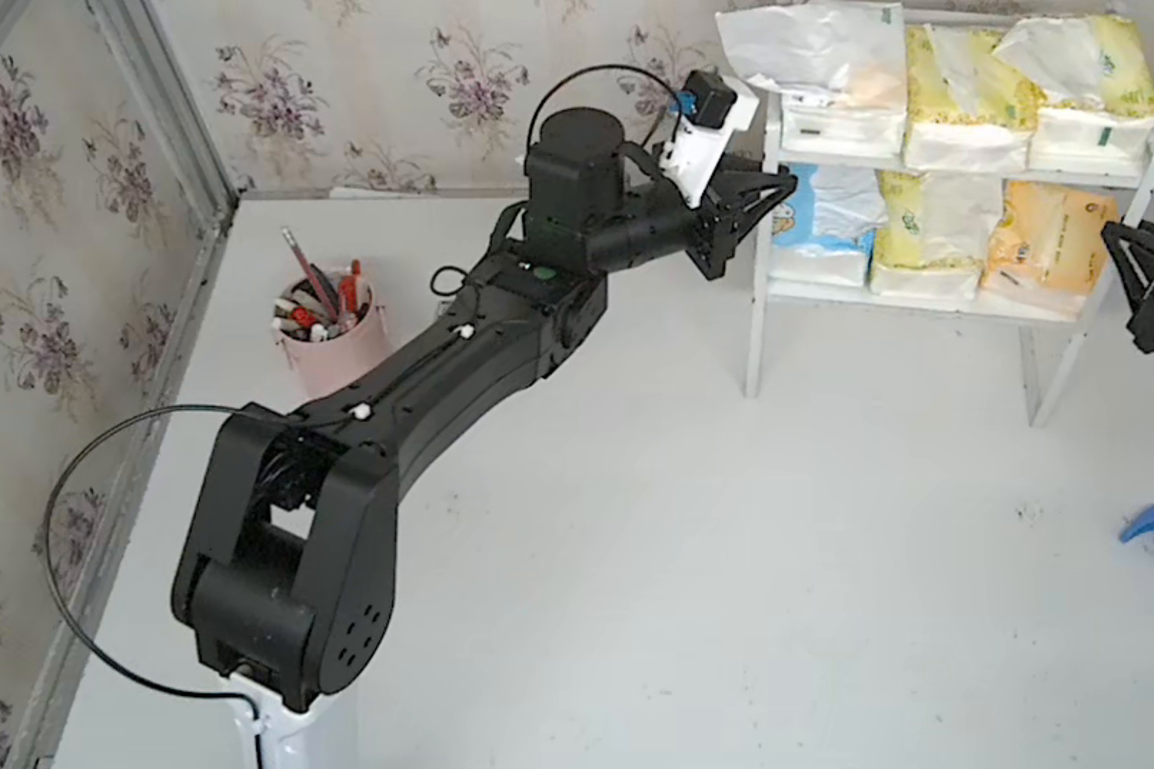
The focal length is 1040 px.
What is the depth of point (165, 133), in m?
1.145
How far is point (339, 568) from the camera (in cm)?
49.6
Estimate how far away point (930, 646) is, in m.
0.885
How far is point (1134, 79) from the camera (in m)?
0.784
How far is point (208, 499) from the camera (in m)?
0.514
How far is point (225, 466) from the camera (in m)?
0.512
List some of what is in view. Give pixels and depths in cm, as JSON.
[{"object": "red pencil", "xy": [315, 272], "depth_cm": 99.4}]
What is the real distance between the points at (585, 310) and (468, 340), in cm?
10.3
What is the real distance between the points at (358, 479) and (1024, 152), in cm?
51.9
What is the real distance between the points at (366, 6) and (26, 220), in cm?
37.5
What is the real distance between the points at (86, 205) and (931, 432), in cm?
85.1
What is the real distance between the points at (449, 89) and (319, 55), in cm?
13.9
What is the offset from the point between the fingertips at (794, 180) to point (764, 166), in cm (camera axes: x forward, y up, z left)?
-2.0, 0.9, 2.5
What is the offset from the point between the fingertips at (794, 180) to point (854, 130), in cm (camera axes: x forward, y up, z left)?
-5.7, 3.1, -3.8
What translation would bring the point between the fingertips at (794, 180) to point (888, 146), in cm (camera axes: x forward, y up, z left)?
-4.7, 2.1, -6.5
